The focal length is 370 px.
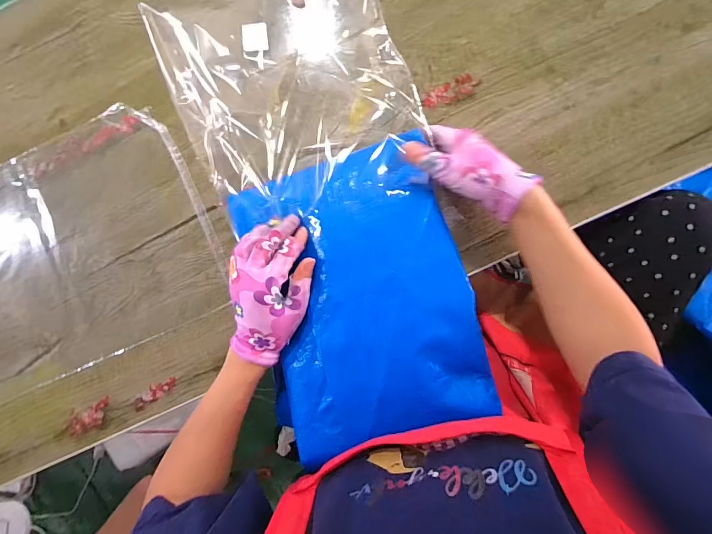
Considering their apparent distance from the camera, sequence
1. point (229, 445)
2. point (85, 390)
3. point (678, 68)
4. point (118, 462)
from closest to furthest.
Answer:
point (229, 445) < point (678, 68) < point (85, 390) < point (118, 462)

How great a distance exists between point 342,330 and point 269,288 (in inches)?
3.41

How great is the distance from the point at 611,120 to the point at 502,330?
0.29 meters

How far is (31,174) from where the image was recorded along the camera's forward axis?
505 millimetres

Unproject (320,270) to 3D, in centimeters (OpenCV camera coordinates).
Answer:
(-3.8, 0.4, 39.0)

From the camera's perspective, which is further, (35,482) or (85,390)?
(35,482)

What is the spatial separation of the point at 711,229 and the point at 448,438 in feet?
1.21

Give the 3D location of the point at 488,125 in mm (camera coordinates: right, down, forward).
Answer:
(163, -174, 453)

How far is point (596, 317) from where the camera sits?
1.152 ft

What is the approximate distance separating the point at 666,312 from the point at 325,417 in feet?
1.34

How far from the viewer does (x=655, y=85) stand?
1.441ft

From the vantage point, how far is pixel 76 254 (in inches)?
19.86

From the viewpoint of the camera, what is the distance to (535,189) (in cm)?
35.3

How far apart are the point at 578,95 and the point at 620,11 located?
109mm

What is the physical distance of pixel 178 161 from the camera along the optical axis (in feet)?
1.59

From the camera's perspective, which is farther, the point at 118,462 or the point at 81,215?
the point at 118,462

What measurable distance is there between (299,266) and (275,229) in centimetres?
4.8

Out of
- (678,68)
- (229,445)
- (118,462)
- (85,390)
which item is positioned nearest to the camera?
(229,445)

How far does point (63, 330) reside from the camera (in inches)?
20.04

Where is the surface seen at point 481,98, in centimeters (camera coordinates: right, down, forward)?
(15.4, -20.8, 45.3)

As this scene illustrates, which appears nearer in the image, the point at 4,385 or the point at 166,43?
the point at 166,43

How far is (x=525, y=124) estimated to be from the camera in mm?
449

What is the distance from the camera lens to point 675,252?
40.9 cm
